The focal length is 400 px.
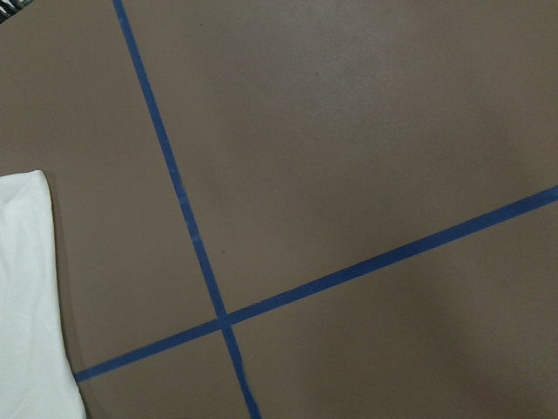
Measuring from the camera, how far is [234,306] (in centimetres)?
35.3

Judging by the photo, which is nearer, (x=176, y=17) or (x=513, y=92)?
(x=513, y=92)

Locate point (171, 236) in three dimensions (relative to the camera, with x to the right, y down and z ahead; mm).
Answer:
(-101, 27, 376)

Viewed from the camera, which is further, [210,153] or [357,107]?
[210,153]

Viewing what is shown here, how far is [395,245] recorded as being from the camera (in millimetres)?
318

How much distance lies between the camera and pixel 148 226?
384 millimetres

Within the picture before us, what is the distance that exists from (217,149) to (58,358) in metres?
0.259

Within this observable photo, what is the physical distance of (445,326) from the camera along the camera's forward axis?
0.304 metres

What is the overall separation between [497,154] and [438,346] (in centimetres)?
15.1

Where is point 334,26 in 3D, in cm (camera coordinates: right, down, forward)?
(4.6, -15.5, 34.4)

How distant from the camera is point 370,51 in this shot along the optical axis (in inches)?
13.14

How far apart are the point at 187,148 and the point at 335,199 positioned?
5.80 inches

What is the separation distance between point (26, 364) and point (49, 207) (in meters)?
0.161

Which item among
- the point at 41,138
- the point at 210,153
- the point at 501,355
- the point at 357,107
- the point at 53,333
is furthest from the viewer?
the point at 41,138

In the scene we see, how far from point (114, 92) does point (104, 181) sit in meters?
0.091

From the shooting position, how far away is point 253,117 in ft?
1.182

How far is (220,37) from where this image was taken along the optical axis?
37.6 centimetres

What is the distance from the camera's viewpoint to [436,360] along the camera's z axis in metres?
0.304

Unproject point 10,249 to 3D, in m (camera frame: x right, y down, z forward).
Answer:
(-0.288, 0.044, 0.429)

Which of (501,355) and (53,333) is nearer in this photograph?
(501,355)

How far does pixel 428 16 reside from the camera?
1.057ft

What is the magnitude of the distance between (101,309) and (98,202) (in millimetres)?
105

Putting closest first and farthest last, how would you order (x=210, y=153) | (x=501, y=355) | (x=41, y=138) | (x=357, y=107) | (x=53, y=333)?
1. (x=501, y=355)
2. (x=357, y=107)
3. (x=210, y=153)
4. (x=53, y=333)
5. (x=41, y=138)
